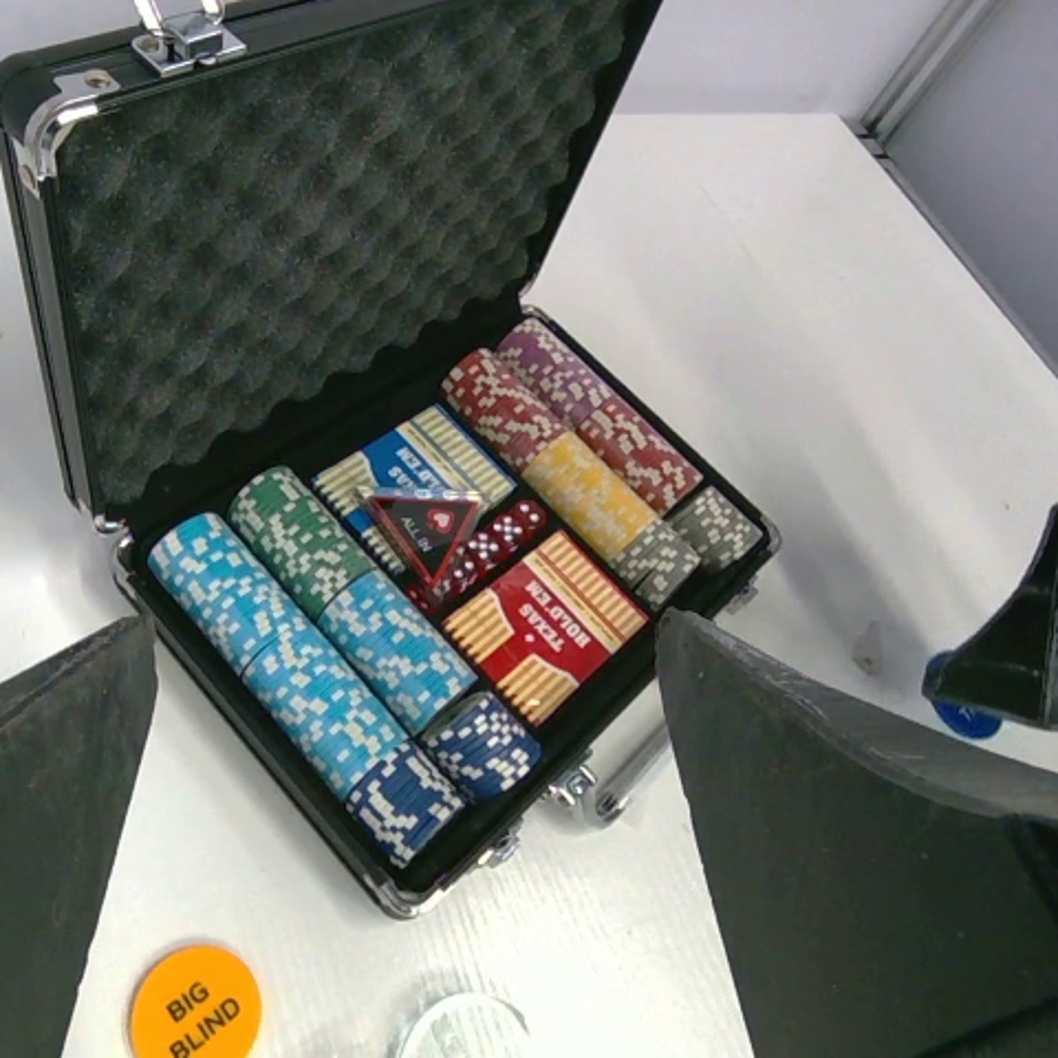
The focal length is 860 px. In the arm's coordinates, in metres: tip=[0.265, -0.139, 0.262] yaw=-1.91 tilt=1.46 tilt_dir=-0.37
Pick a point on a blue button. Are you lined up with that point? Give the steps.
Blue button: pixel (962, 715)
Where the gripper would land if lowered straight down: (272, 899)
Gap right in the image ≈ 0.355 m
Gap up in the image ≈ 0.100 m
Image right, in the arm's axes = (cos(yaw), sin(yaw)) = (cos(-1.91), sin(-1.91)) = (-0.333, -0.943)
Image up, in the arm's axes = (-sin(yaw), cos(yaw)) = (0.943, -0.333)
Move = gap right × image right + gap up × image up = 0.355 × (-0.333, -0.943) + 0.100 × (0.943, -0.333) = (-0.024, -0.368) m
New position = tip + move = (0.265, -0.139) + (-0.024, -0.368) = (0.241, -0.507) m
Distance to move = √((-0.024)² + (-0.368)²) = 0.369 m
Lined up (within 0.02 m)? 0.369 ≥ 0.02, so no
